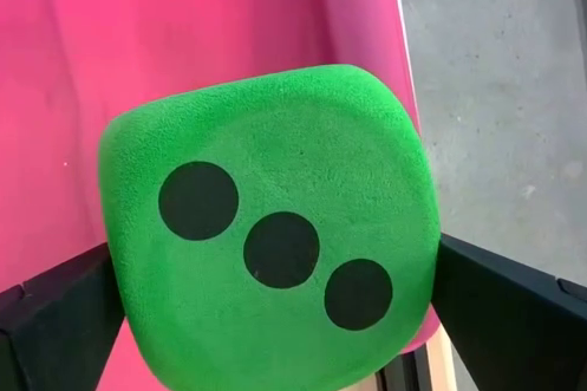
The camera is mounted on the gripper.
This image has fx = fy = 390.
What's the depth of the green die seen at (266, 183) in this frame (centimetres)? 8.4 cm
Could you tell me how far to the left or right the green die seen at (266, 183) is from the fingers (centimetres)? 0.7 cm to the left
how much up/down does the arm need to go, in the gripper frame, to face the green die seen at (266, 183) straight on
Measure in centimetres. 2.7 cm up
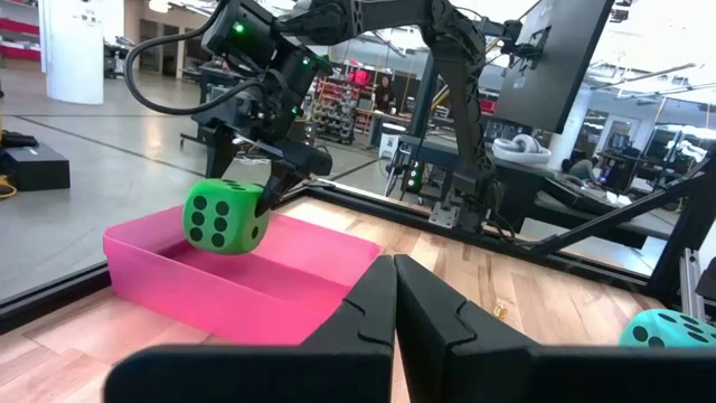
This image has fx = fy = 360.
What's the depth of the pink bin seen at (257, 297) in this frame (centimetres)? 32.3 cm
Could you tell me how far to the left or right the green die seen at (225, 230) is from the fingers (centimetres)? 16.5 cm to the left
how much up/down does the arm need to go, in the gripper frame, to face the pink bin seen at (257, 297) straight on
Measure in centimetres. 13.2 cm down
